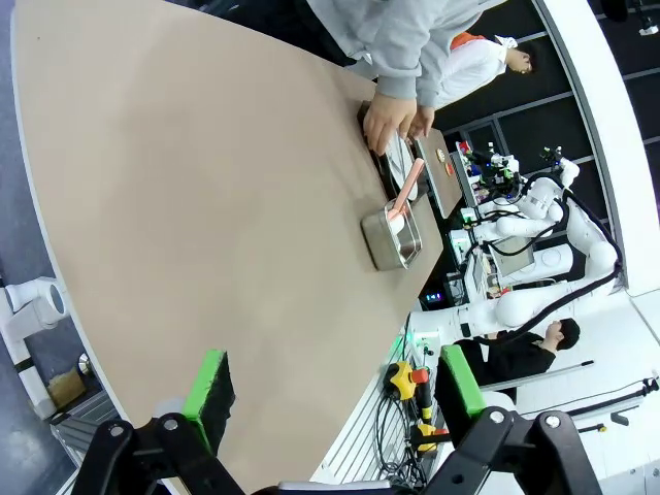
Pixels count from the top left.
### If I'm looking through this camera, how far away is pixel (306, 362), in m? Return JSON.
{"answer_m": 0.440}

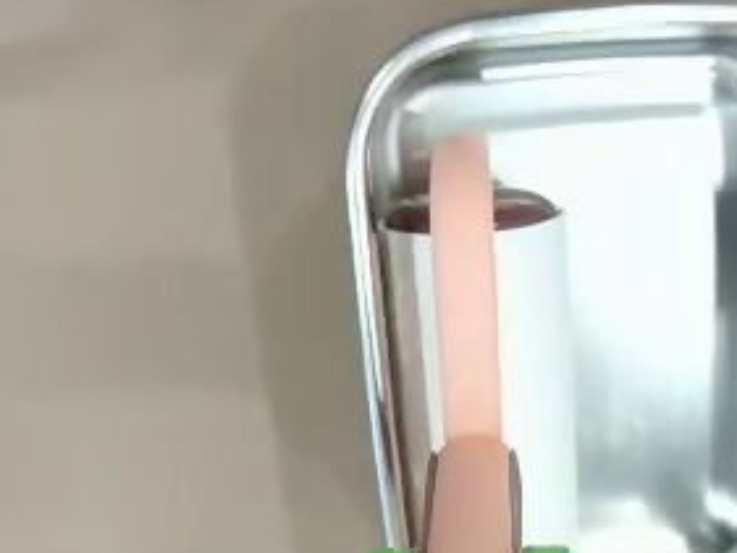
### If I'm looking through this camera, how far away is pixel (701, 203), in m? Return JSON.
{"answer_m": 0.252}

